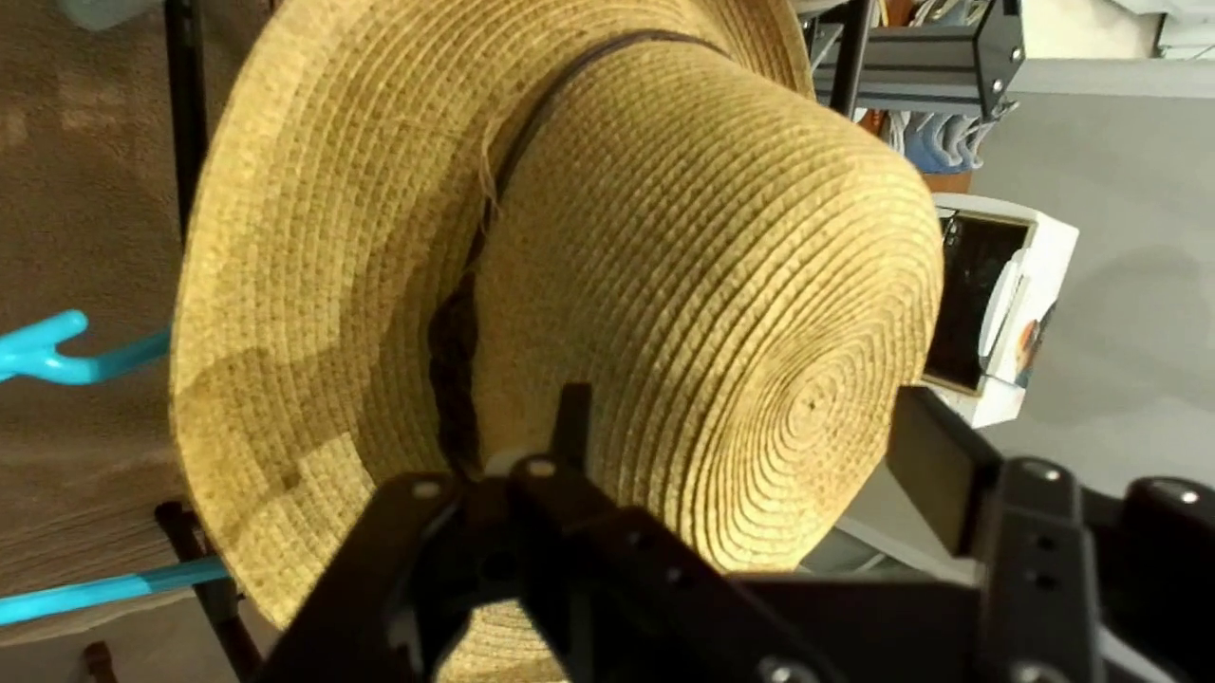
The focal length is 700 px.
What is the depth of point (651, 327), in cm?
18.3
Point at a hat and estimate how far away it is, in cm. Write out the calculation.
Pixel: (563, 172)
Opposite edges: (177, 313), (935, 313)
Apparent size = 935 − 177 = 758 px
Real size ≈ 23.1 cm
Depth = focal length × real size ÷ apparent size = 700 × 23.1 ÷ 758 = 21.3 cm
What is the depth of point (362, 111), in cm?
20.2
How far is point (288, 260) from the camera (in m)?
0.198
